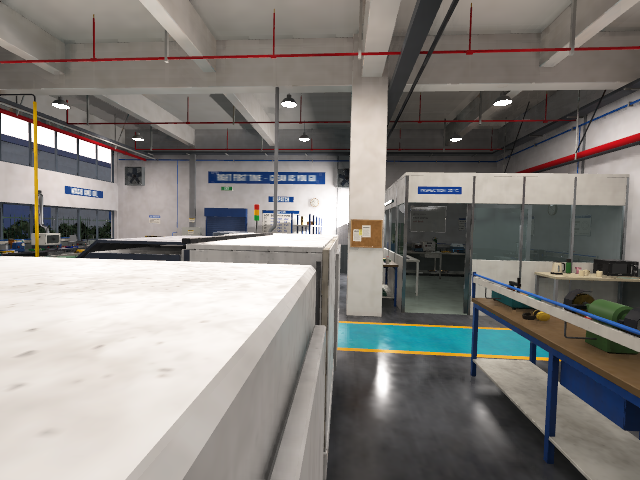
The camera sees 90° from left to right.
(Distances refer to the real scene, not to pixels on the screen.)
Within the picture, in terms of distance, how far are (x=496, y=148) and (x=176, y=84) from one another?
384.84 inches

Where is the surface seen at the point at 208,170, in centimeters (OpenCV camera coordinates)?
(-399.3, -248.9, 1137.6)

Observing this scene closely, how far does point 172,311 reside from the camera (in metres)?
0.319

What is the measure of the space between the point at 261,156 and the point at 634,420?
10.964 m

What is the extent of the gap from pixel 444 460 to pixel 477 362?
144.7cm

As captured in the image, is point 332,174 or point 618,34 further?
point 332,174

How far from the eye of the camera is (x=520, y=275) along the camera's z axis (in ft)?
19.278

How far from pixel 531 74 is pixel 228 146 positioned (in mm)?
9034

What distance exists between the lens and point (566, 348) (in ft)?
6.626

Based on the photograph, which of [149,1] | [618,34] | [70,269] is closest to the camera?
[70,269]

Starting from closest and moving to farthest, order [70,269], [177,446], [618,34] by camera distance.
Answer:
[177,446], [70,269], [618,34]

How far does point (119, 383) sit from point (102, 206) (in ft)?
42.924

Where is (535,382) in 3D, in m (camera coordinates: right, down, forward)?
(2.007, 1.327, 2.958)

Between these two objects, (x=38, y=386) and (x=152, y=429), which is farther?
(x=38, y=386)

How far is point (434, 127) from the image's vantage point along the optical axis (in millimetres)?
10598

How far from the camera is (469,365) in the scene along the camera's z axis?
3758 millimetres

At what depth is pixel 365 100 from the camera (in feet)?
18.342

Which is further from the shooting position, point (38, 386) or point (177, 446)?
point (38, 386)

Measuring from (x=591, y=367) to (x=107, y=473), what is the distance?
7.948 ft

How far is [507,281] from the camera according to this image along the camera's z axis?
5902 millimetres

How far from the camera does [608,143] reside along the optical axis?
5832 millimetres

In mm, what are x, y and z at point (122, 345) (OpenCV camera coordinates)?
(-141, 76, 228)

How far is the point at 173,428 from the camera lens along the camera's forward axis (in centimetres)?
13.8
